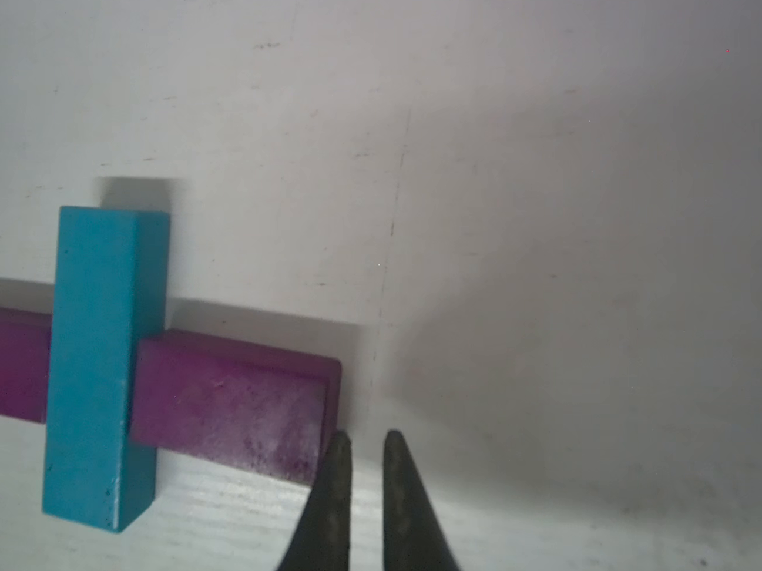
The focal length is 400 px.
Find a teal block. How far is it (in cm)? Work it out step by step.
Location: (97, 367)
Endpoints: (96, 527), (115, 209)
Size in pixels = sqrt((115 - 96)^2 + (527 - 209)^2) = 319 px
Real size: about 8.9 cm
Depth = focal length * real size / size in pixels = 400 * 8.9 / 319 = 11.2 cm
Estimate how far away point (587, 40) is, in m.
0.10
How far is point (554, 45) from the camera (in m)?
0.11
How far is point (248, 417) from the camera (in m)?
0.11
